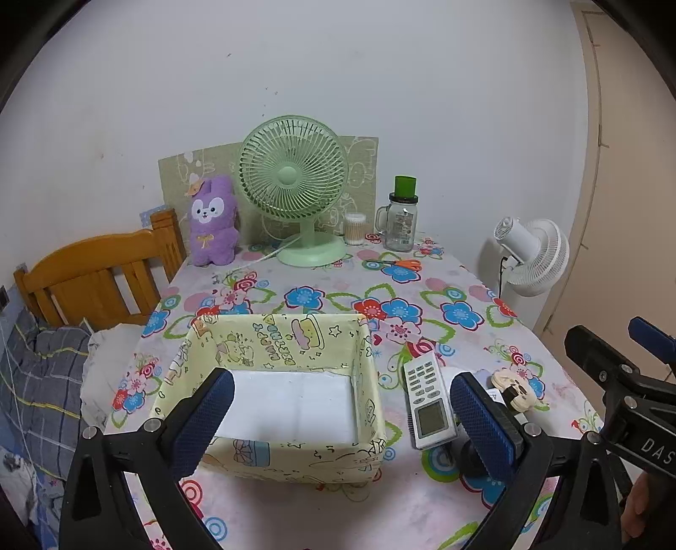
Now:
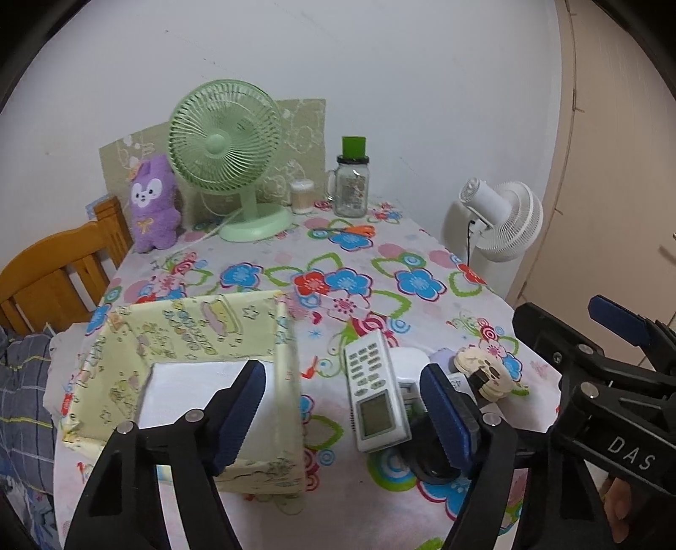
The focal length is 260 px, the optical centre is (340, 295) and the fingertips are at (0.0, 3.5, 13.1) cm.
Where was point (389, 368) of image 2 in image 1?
[442, 382]
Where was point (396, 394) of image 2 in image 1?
[448, 401]
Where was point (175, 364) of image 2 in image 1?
[249, 372]
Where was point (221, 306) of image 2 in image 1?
[310, 323]
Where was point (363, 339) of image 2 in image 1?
[419, 359]
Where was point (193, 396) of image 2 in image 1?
[267, 401]
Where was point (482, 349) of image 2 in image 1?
[513, 371]
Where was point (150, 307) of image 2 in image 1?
[239, 319]
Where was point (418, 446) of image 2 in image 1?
[462, 446]
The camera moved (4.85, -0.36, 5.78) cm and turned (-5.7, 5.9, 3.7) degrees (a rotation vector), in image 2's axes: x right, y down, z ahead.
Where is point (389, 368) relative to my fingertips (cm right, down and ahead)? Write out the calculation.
Same point in image 1: (442, 382)
Lens distortion: too large to triangulate
Depth by eye ~ 23.7 cm
Right of the camera ~ 4.7 cm
Down from the camera ~ 6.9 cm
From the fingertips = (right, down, depth) - fingertips = (4.7, 6.9, 23.7) - (0.0, 3.5, 13.1) = (4.7, 3.4, 10.6) cm
Between the fingers? no
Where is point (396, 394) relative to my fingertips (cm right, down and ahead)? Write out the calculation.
Same point in image 1: (448, 401)
Lens distortion: too large to triangulate
Depth by eye ~ 21.6 cm
Right of the camera ~ 4.9 cm
Down from the camera ~ 8.7 cm
From the fingertips = (right, down, depth) - fingertips = (4.9, 8.7, 21.6) - (0.0, 3.5, 13.1) = (4.9, 5.2, 8.5) cm
Between the fingers? no
